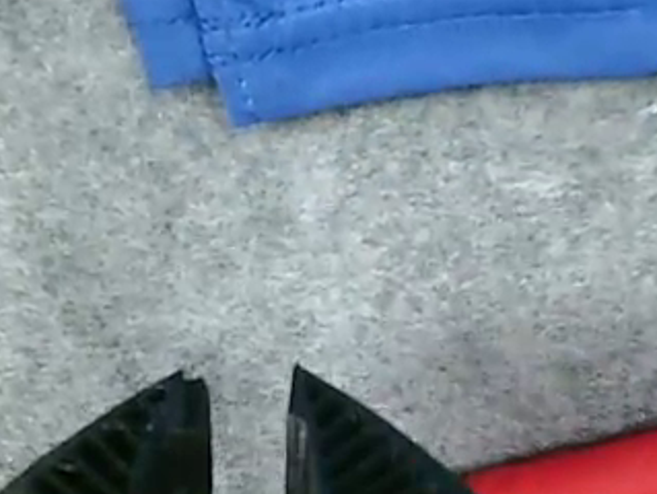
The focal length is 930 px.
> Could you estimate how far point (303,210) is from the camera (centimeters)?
16.6 centimetres.
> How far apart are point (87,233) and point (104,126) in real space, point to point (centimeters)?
2.2 centimetres.
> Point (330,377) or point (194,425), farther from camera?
Point (330,377).
